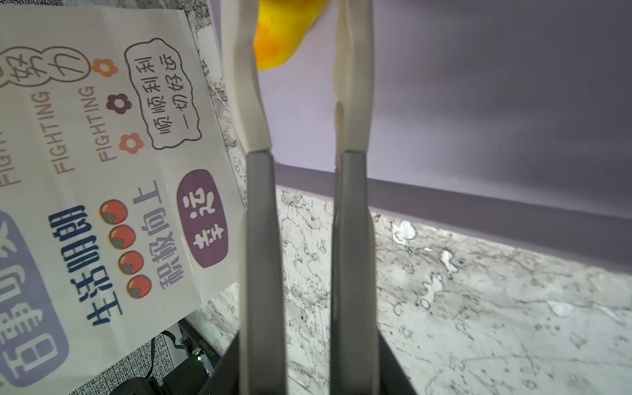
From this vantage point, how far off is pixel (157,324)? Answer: 21.5 centimetres
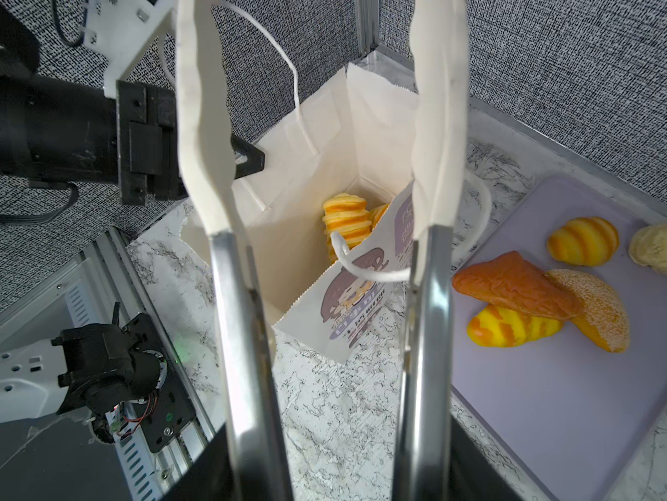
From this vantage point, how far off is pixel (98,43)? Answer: 17.0 centimetres
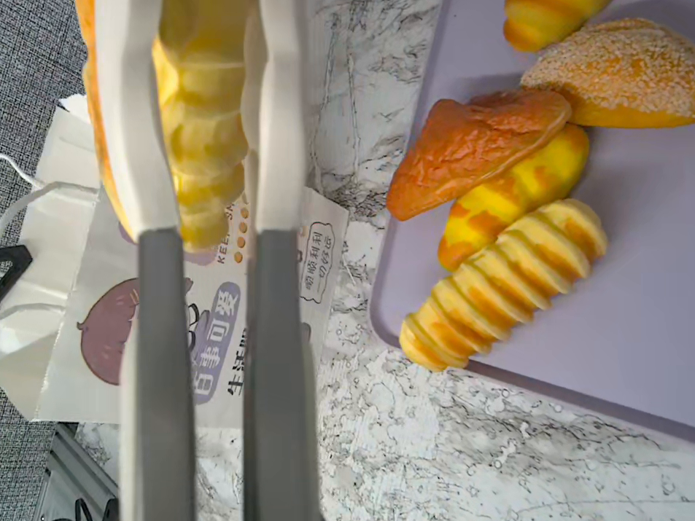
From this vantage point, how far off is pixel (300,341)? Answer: 7.2 centimetres
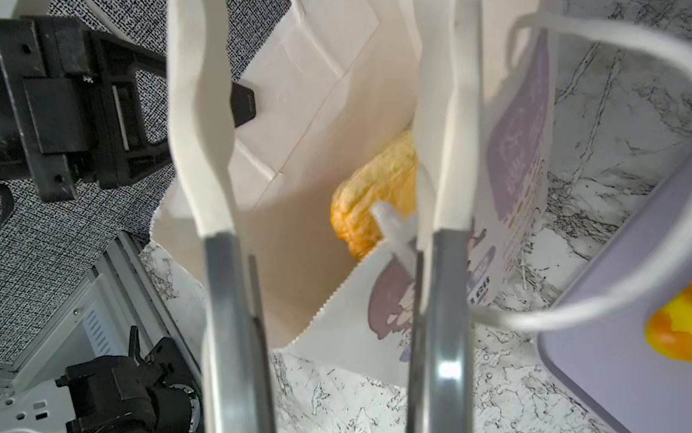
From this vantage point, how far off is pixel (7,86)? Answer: 15.5 centimetres
